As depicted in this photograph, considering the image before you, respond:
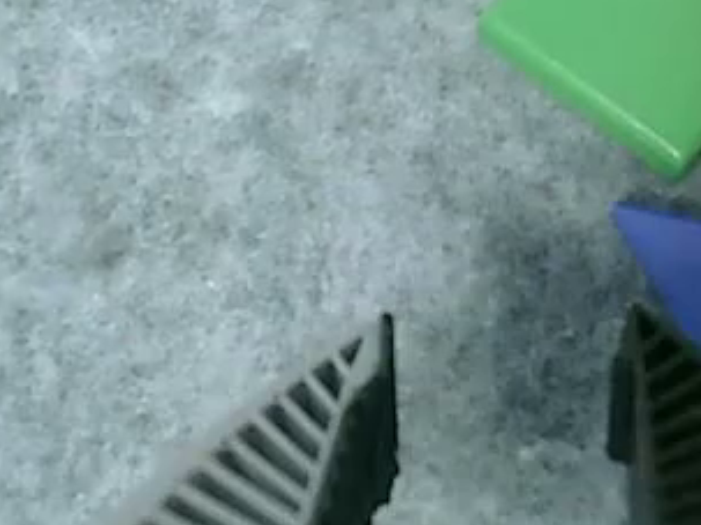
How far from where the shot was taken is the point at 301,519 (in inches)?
3.69

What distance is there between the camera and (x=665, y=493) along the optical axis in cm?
9.8

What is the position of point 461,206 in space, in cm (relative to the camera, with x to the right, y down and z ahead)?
(1.5, -0.8, 14.5)

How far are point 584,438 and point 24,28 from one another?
0.108 m

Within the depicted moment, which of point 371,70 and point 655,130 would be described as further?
point 371,70

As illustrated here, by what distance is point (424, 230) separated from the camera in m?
0.147

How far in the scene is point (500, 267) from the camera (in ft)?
0.468

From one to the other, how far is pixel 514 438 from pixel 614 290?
24mm

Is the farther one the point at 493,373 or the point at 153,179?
the point at 153,179

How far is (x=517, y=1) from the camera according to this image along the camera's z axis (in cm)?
13.3

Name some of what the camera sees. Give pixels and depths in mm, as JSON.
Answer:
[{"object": "green square", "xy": [632, 12], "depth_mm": 128}]

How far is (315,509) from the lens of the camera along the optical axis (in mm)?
95

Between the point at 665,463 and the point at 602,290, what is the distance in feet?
0.129

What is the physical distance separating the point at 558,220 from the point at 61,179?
7.7cm

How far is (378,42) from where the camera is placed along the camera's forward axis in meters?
0.152

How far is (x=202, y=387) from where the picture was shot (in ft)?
0.511

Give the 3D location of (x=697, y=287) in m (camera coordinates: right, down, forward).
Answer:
(0.042, 0.003, 0.124)
